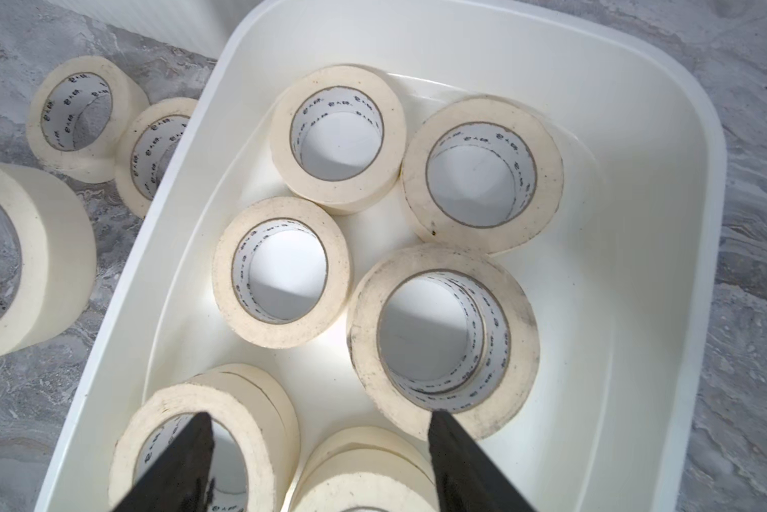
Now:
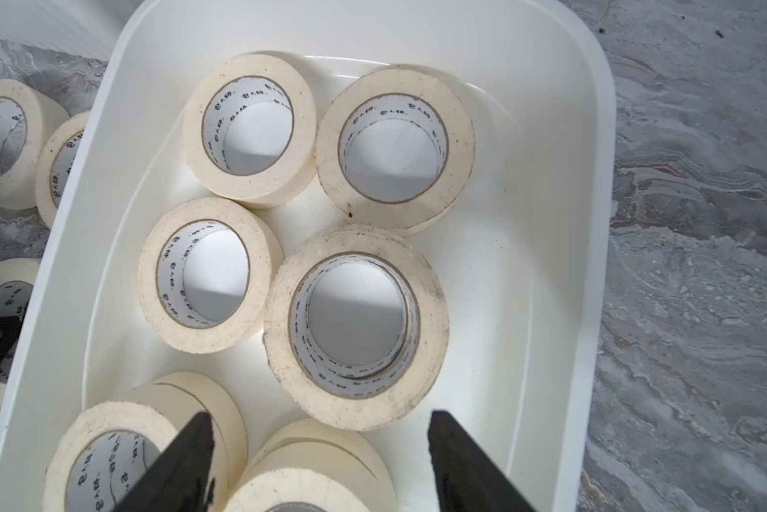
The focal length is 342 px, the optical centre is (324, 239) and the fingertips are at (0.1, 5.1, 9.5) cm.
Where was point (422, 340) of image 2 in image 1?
[512, 364]
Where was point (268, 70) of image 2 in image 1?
[362, 84]
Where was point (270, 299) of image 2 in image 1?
[358, 305]
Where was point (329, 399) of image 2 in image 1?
[414, 410]
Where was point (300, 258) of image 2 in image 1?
[394, 269]
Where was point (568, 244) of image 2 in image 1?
[663, 291]
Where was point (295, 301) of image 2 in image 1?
[382, 309]
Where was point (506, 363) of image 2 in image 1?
[574, 398]
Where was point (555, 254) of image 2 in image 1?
[644, 298]
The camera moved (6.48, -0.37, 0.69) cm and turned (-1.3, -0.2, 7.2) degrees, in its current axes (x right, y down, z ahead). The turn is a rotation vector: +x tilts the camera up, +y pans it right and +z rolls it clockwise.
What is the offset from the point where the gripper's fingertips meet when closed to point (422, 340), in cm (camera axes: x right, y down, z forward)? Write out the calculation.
Same point in image 1: (512, 364)
Lens distortion: small
With the camera's turn undone = (512, 364) rotated by (1.3, 0.2, -7.2) degrees = (526, 331)
Shift in x = 526 - 422 = 104 px
Pixels from centre = 526 - 324 = 202 px
Depth = (focal length * move right - pixels from centre * move ahead) / shift = (342 * 6.48 - 202 * 0.69) / 104 = (2216.16 - 139.38) / 104 = 2076.78 / 104 = 20.0 cm
Right of the camera ~ 5.7 cm
Down from the camera ~ 5.5 cm
From the fingertips = (right, down, depth) - fingertips = (5.7, 5.5, 20.0) - (0.1, 5.1, 9.5) = (5.6, 0.4, 10.5) cm
Between the fingers? no
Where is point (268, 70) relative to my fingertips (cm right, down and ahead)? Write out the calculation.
Same point in image 1: (362, 84)
Lens distortion: small
With the camera's turn undone = (362, 84) rotated by (1.3, 0.2, -7.2) degrees = (343, 71)
Shift in x = 343 - 268 = 75 px
Pixels from centre = 343 - 324 = 19 px
Depth = (focal length * move right - pixels from centre * move ahead) / shift = (342 * 6.48 - 19 * 0.69) / 75 = (2216.16 - 13.11) / 75 = 2203.05 / 75 = 29.4 cm
Right of the camera ~ -4.8 cm
Down from the camera ~ -13.5 cm
From the fingertips = (right, down, depth) - fingertips = (-4.8, -13.5, 29.4) - (0.1, 5.1, 9.5) = (-4.9, -18.6, 19.9) cm
Between the fingers? no
